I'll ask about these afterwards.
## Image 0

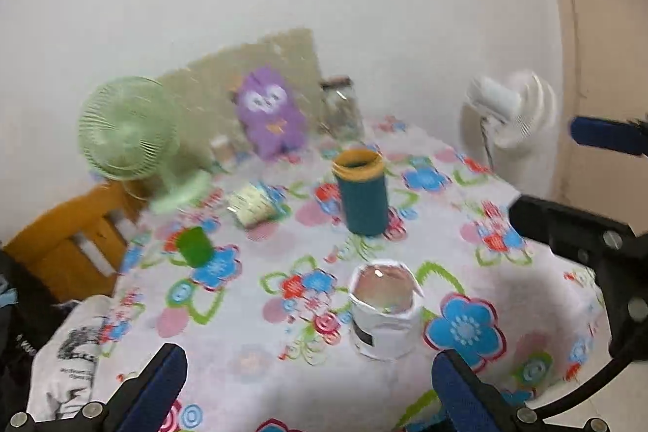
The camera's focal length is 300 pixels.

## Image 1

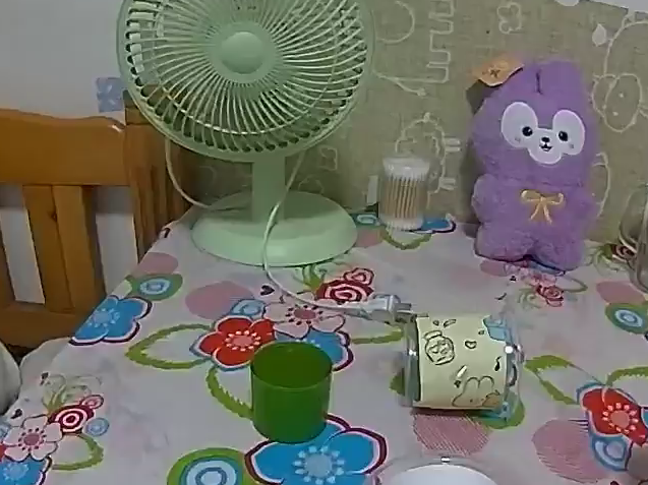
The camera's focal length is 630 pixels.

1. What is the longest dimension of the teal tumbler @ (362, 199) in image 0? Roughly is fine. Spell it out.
five inches
